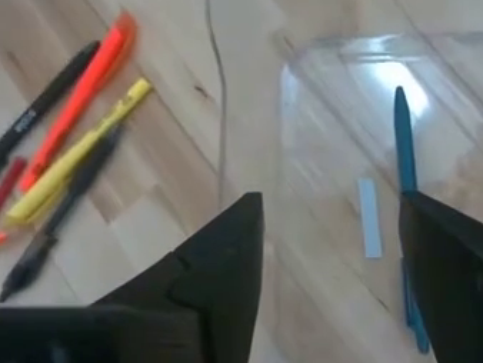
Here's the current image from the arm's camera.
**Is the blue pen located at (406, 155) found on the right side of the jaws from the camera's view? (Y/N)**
Y

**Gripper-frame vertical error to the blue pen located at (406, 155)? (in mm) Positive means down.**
52

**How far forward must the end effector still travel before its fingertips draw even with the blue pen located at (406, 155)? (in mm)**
150

